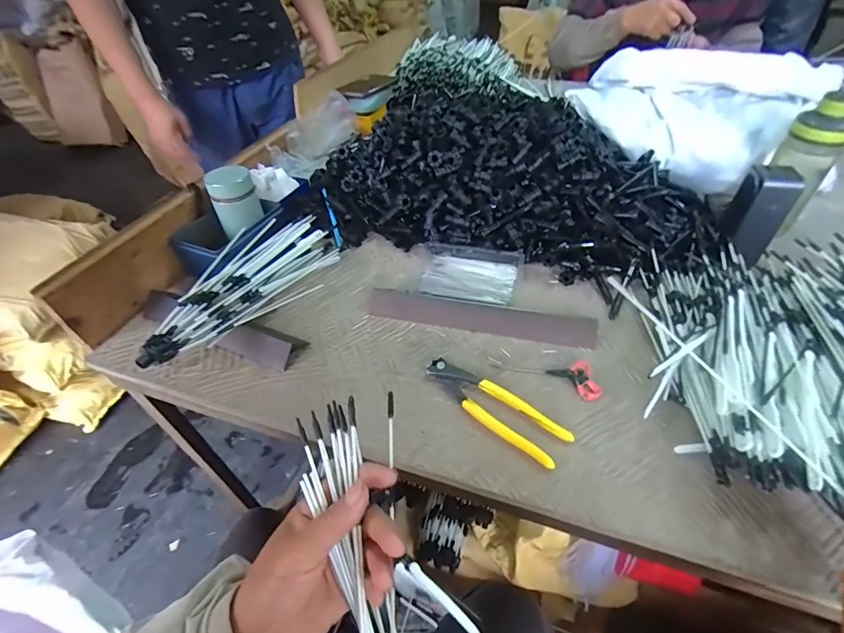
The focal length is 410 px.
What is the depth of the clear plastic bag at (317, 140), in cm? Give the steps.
Opposite edges: (347, 101), (284, 170)
Actual size across the view ≈ 18.1 cm
Size in pixels = sqrt((347 - 284)^2 + (170 - 101)^2) = 93 px
Depth = focal length * actual size / size in pixels = 410 * 18.1 / 93 = 79.8 cm
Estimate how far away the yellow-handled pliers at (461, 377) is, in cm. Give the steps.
Opposite edges: (441, 357), (566, 442)
Actual size across the view ≈ 15.6 cm
Size in pixels = sqrt((566 - 441)^2 + (442 - 357)^2) = 151 px
Depth = focal length * actual size / size in pixels = 410 * 15.6 / 151 = 42.4 cm
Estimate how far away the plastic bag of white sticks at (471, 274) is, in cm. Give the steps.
Opposite edges: (422, 275), (513, 288)
Actual size across the view ≈ 12.9 cm
Size in pixels = sqrt((513 - 422)^2 + (288 - 275)^2) = 92 px
Depth = focal length * actual size / size in pixels = 410 * 12.9 / 92 = 57.5 cm
